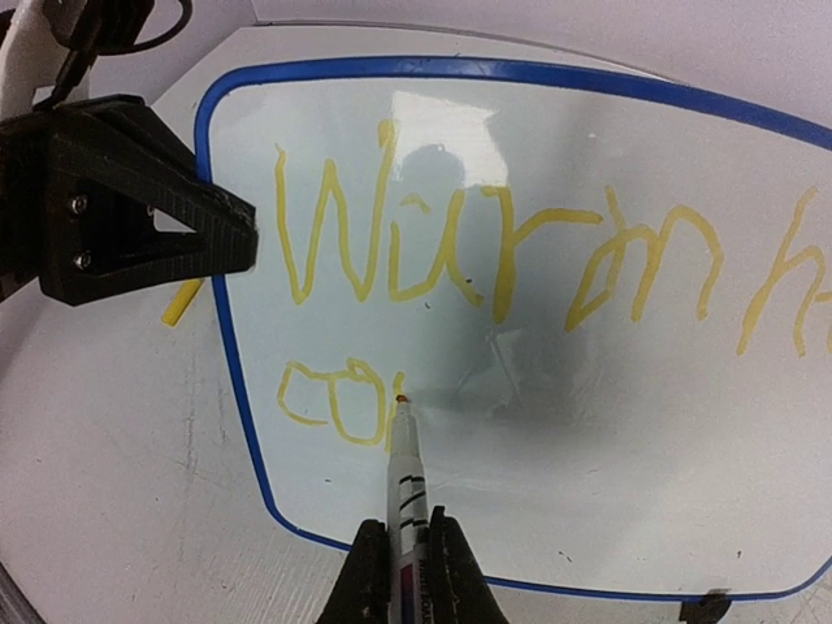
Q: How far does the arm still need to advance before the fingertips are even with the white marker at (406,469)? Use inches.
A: 0.7in
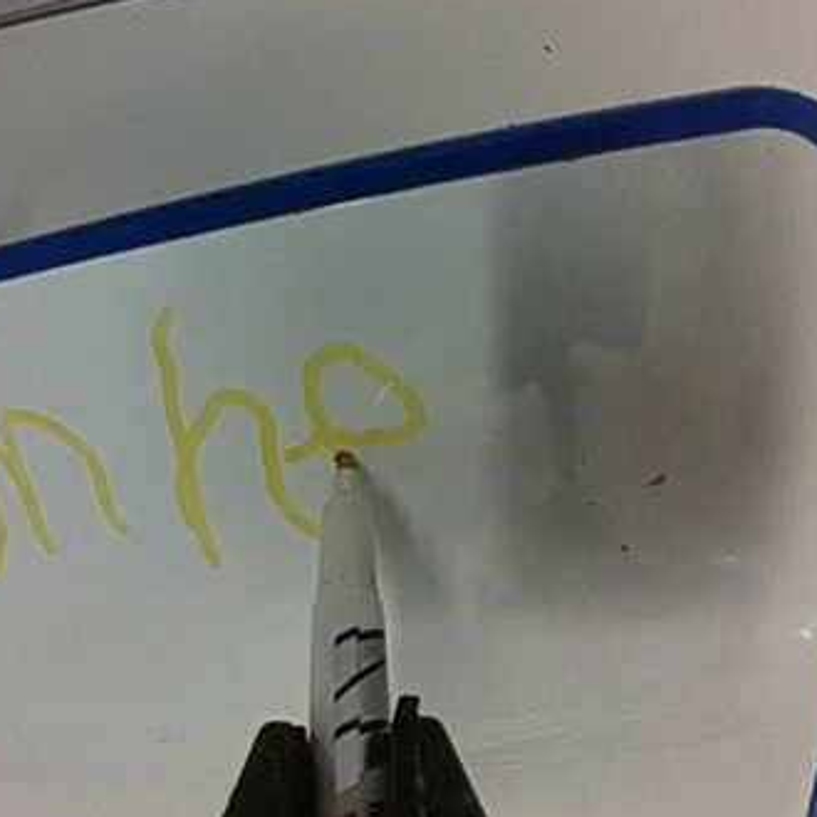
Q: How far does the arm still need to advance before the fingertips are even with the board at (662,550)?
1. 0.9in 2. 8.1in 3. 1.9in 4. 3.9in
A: 3
